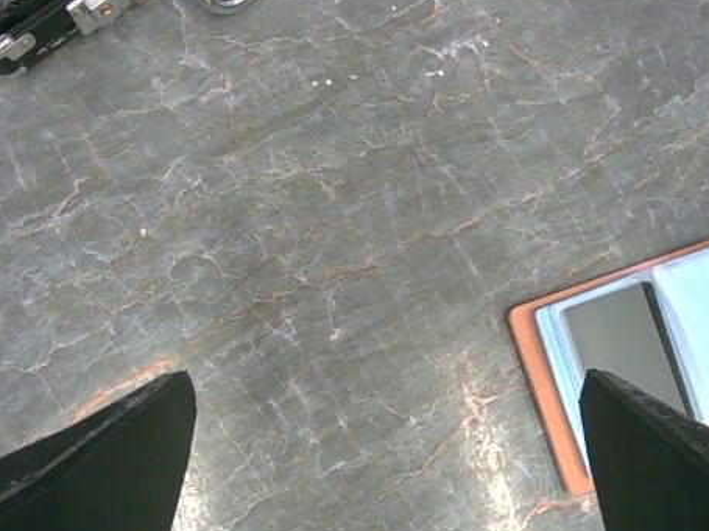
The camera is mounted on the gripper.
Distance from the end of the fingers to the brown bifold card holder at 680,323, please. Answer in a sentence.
The distance separating the brown bifold card holder at 680,323 from the fingertips is 267 millimetres.
